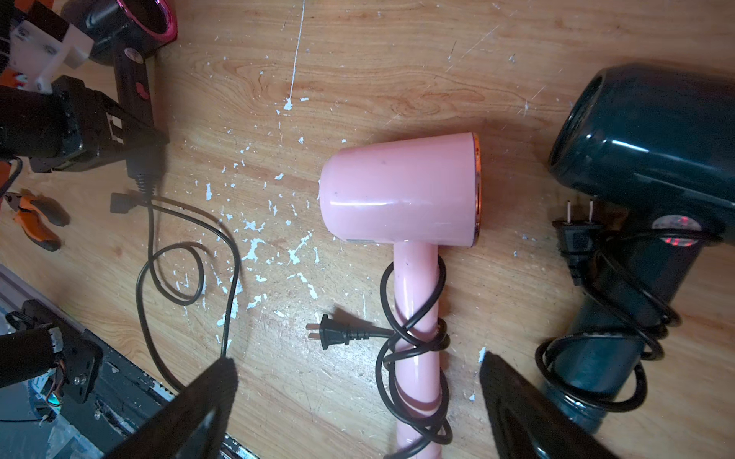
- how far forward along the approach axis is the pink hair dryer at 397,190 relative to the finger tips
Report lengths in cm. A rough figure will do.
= 10
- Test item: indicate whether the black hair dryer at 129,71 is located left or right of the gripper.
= left
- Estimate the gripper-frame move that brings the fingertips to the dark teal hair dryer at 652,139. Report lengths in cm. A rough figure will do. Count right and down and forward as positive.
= 15, -6, 8
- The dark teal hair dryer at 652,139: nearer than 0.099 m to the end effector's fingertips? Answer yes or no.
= No.
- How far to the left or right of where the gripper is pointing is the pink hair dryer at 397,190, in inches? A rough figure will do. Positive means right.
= 1
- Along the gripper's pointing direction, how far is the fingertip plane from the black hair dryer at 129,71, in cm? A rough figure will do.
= 31
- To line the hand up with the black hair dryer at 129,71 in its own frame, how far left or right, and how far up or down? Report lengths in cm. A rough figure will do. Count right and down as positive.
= -30, -10
